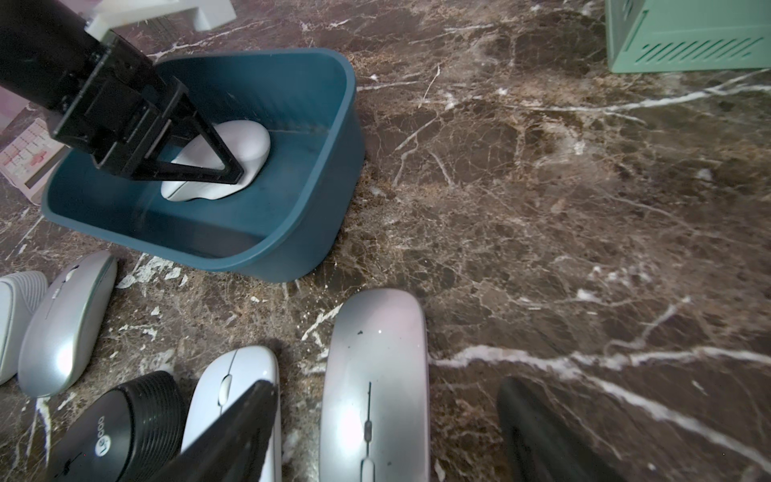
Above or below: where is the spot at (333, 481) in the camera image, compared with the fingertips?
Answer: In the camera image, the spot at (333, 481) is below the fingertips.
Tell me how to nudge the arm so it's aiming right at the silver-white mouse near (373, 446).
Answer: Getting the TCP in line with the silver-white mouse near (373, 446) takes 0.2 inches to the left and 2.1 inches down.
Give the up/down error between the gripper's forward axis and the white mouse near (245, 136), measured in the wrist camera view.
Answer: The end-effector-frame vertical offset from the gripper line to the white mouse near (245, 136) comes out to 2.3 inches up.
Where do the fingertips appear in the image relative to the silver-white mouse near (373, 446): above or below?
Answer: In the image, the fingertips are above the silver-white mouse near (373, 446).
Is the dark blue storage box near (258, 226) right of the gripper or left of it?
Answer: Compared with the jaws, the dark blue storage box is off to the left.
